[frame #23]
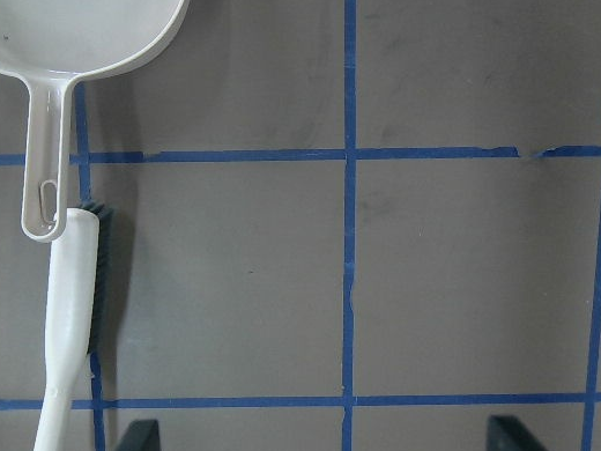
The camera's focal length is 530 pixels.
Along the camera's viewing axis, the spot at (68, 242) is 17.4 inches out.
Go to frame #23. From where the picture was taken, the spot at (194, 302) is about 19.8 inches away.
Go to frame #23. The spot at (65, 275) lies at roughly 17.4 inches from the camera.
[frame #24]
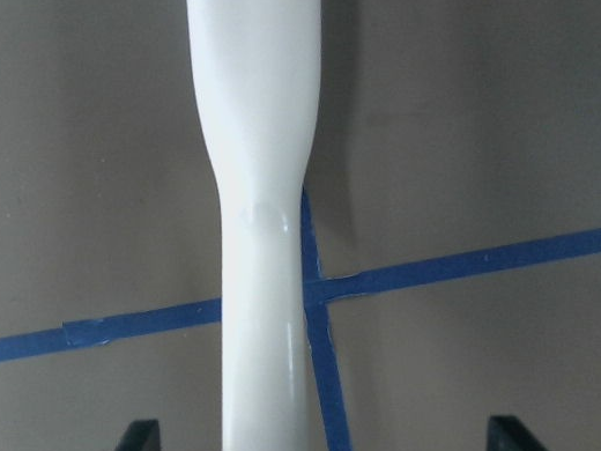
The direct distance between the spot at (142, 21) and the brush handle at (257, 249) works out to 4.1 inches.
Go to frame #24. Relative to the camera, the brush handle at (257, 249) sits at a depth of 6.2 inches.
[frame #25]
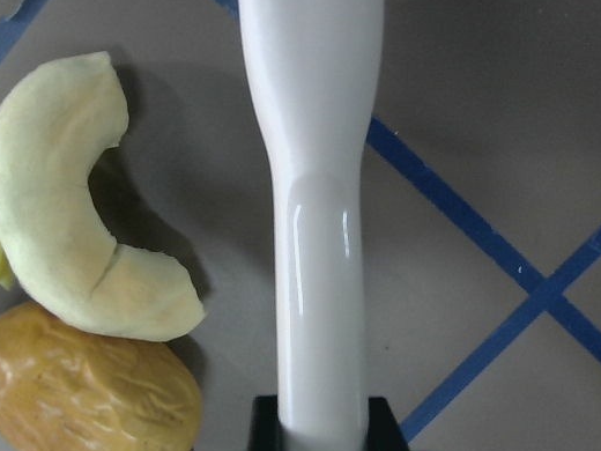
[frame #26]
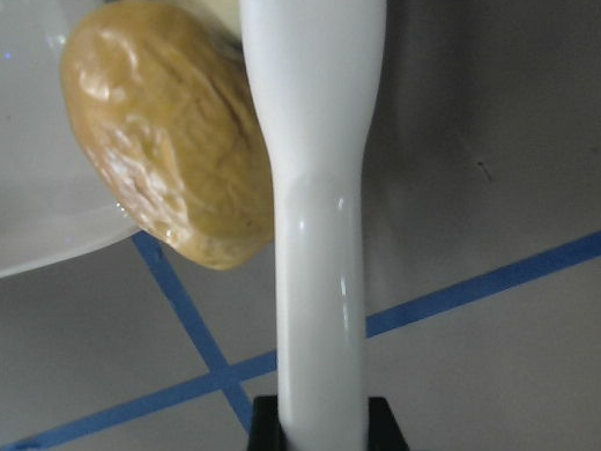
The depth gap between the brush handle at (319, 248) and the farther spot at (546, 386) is 3.7 inches.
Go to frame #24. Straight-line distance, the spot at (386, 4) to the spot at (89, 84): 4.6 inches.
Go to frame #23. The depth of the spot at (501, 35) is 18.9 inches.
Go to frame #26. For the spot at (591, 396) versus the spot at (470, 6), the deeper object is the spot at (591, 396).
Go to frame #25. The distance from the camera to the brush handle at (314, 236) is 5.2 inches.
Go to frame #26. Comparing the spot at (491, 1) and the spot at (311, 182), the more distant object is the spot at (491, 1).
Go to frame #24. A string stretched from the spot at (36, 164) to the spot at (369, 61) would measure 5.3 inches.
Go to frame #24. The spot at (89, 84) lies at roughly 7.9 inches from the camera.
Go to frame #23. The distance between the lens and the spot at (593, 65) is 19.1 inches.
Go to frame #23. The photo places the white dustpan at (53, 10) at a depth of 18.3 inches.
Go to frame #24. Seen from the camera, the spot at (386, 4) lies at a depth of 7.9 inches.
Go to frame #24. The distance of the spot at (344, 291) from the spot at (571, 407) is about 4.3 inches.
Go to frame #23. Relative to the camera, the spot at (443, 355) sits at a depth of 20.4 inches.
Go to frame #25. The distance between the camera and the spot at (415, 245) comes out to 8.9 inches.
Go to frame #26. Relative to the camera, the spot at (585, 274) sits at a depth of 8.3 inches.
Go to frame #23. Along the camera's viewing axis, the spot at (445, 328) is 20.2 inches out.
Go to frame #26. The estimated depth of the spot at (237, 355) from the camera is 9.5 inches.
